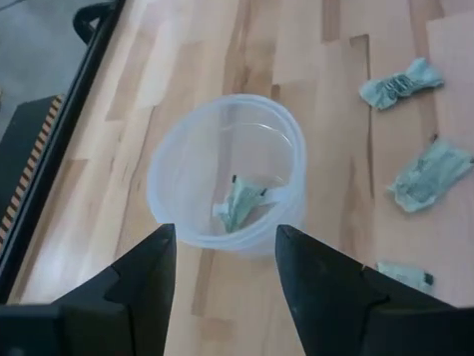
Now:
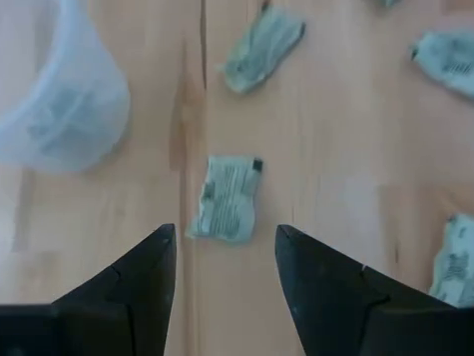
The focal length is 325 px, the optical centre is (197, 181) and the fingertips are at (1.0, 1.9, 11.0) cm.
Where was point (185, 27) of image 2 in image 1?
[352, 149]
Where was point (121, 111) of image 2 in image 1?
[300, 214]
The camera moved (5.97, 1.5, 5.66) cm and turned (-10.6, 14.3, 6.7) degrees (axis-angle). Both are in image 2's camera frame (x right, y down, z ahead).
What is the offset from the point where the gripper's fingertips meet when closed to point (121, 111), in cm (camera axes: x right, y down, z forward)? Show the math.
Same point in image 1: (300, 214)
Lens distortion: small
Without the rotation = (300, 214) rotated by (10.6, -14.3, -6.7) degrees = (215, 146)
Parallax in x = 215 − 121 = 94 px
Pixels from centre = 215 − 197 = 18 px
Depth = (focal length × move right − pixels from centre × move ahead) ÷ parallax = (325 × 5.97 − 18 × 5.66) ÷ 94 = (1940.25 − 101.88) ÷ 94 = 1838.37 ÷ 94 = 19.6 cm
Right of the camera = (x − centre x) × depth ÷ focal length = (121 − 197) × 19.6 ÷ 325 = -4.6 cm
Down from the camera = (y − centre y) × depth ÷ focal length = (111 − 181) × 19.6 ÷ 325 = -4.2 cm
From the fingertips = (right, down, depth) − fingertips = (-4.6, -4.2, 19.6) − (1.0, 1.9, 11.0) = (-5.6, -6.1, 8.6) cm
Between the fingers? no
